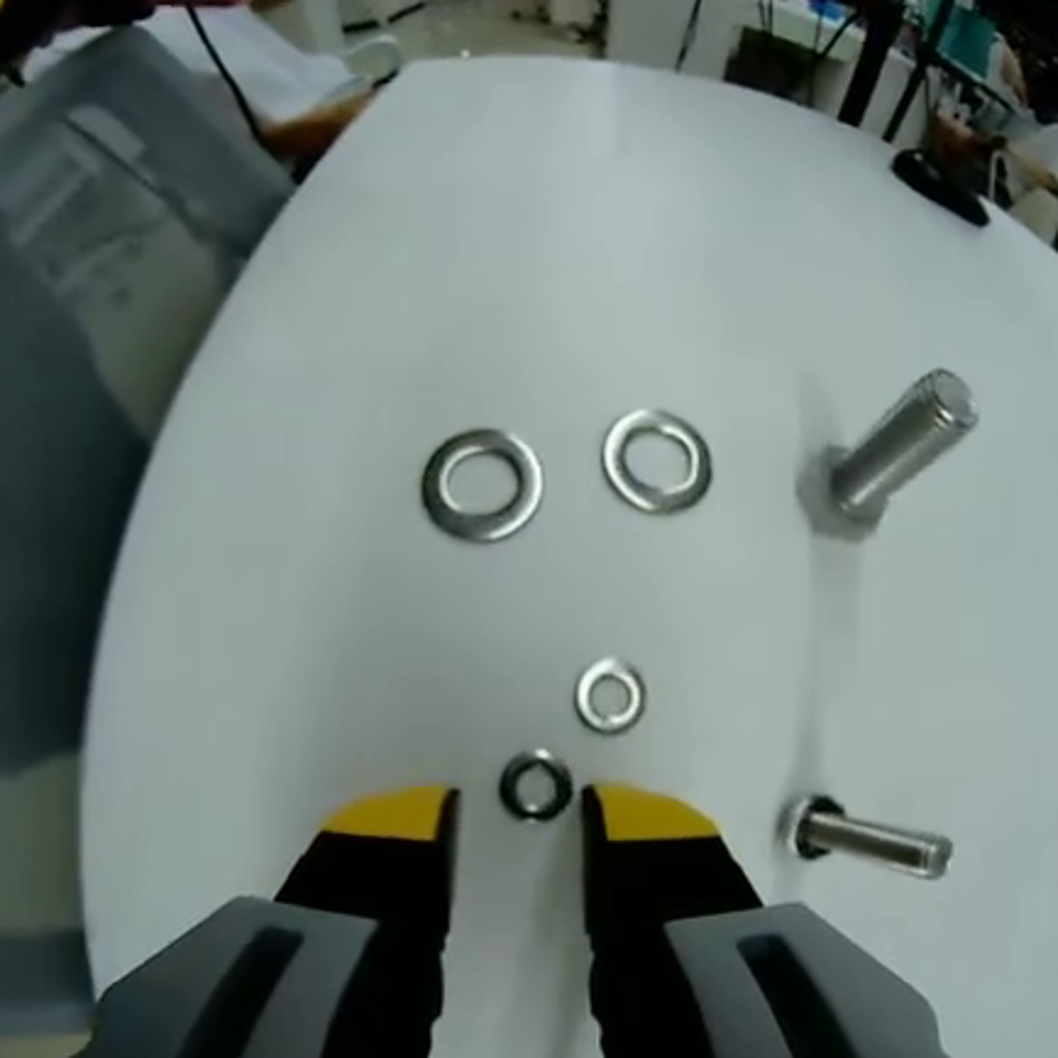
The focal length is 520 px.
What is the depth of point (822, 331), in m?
0.173
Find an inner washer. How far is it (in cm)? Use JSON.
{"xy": [616, 673], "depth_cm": 13.5}
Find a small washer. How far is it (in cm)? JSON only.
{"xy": [470, 526], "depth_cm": 14.8}
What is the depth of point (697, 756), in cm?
12.7
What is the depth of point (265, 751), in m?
0.130
